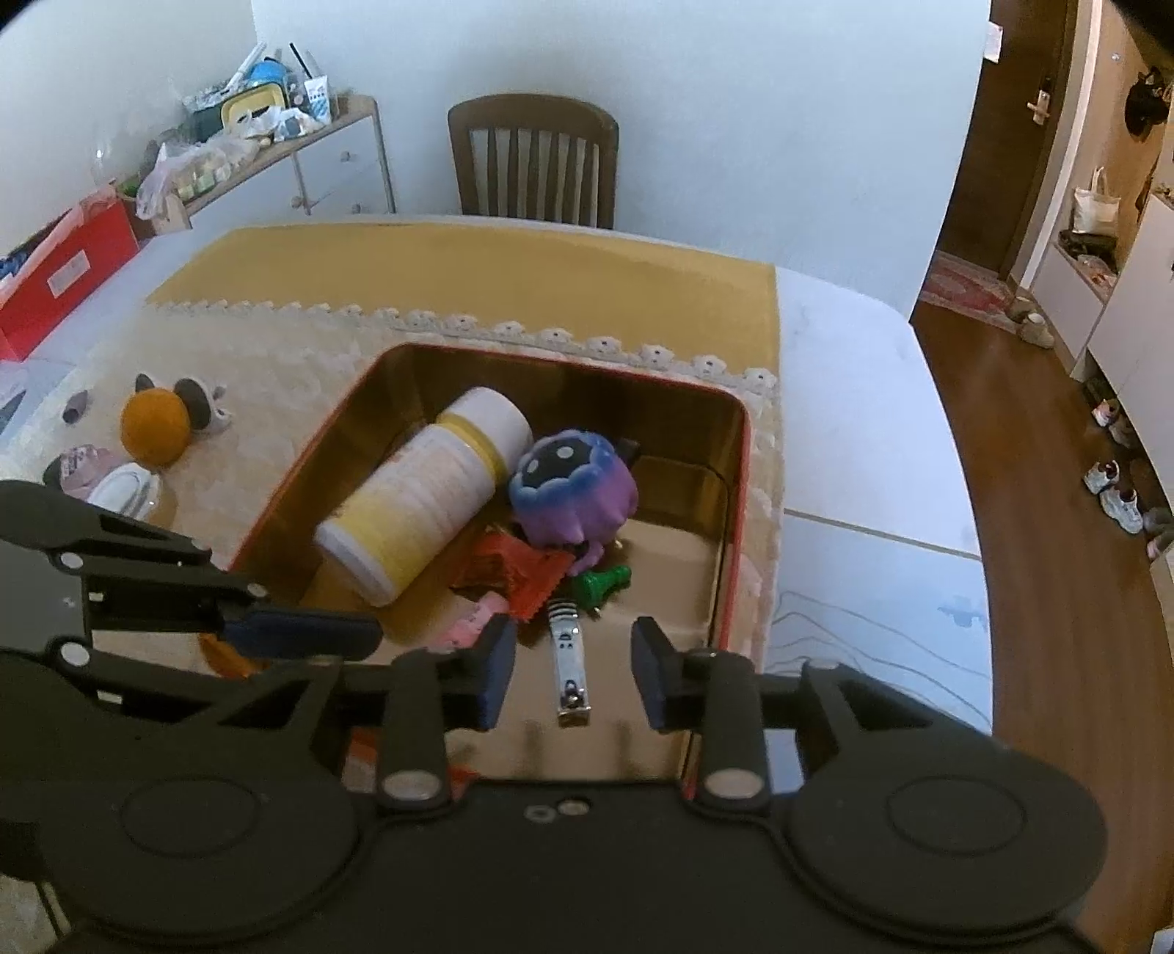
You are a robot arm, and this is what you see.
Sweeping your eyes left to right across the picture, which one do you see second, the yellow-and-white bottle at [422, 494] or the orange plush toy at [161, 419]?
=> The yellow-and-white bottle.
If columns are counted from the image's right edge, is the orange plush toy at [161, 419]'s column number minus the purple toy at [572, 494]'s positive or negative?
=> Positive.
